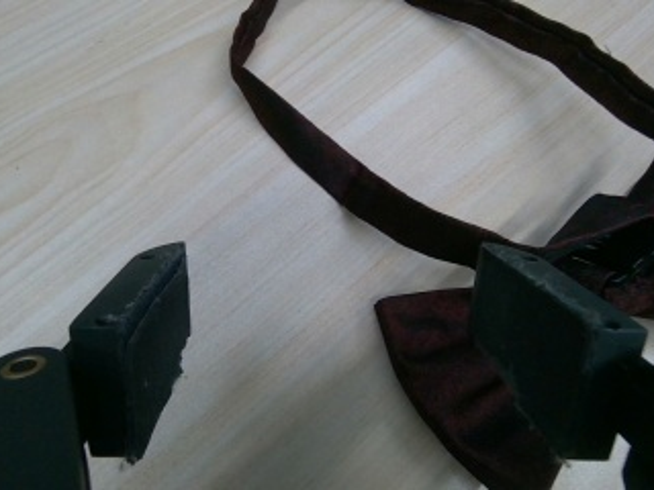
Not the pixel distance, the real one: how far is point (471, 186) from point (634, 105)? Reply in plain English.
Measured in 3D, the distance from point (471, 186) to point (634, 105) is 2.0 in.
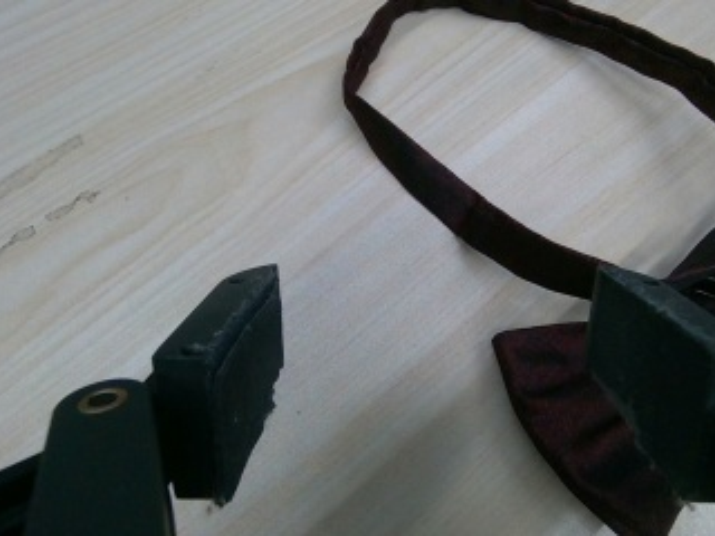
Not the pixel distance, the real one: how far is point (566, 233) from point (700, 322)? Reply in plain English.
Measured in 3D, the distance from point (566, 233) to point (700, 322) is 3.4 in.
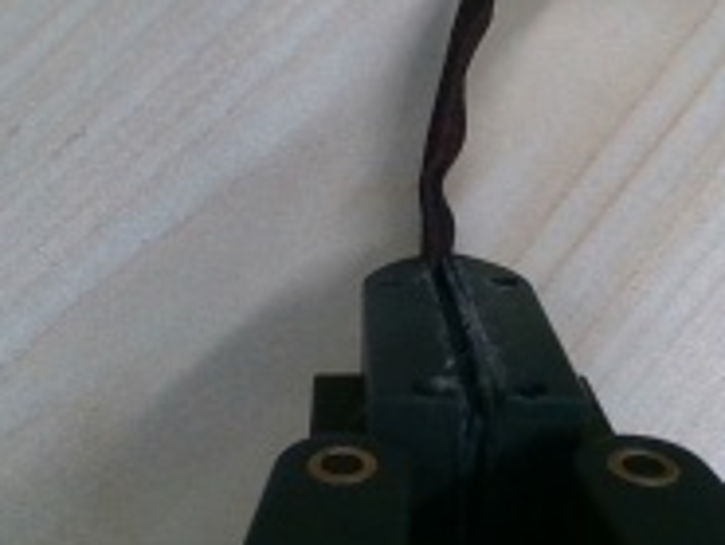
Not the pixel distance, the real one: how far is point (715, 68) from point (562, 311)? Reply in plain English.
Measured in 3D, the distance from point (715, 68) to point (562, 311) is 1.6 in.
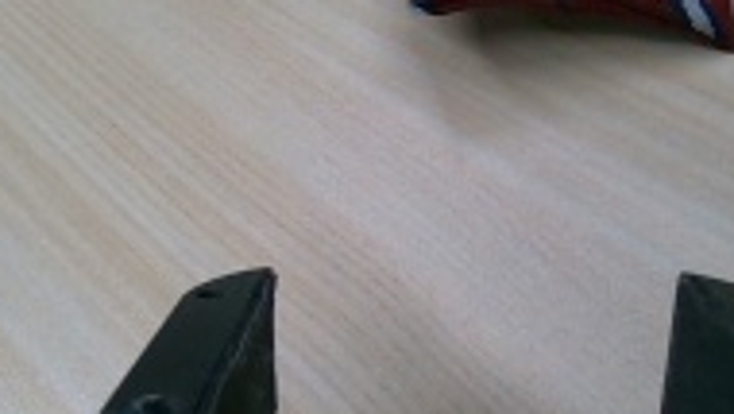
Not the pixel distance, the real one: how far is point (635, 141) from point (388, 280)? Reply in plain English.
Measured in 3D, the distance from point (635, 141) to point (388, 280) is 2.0 in.
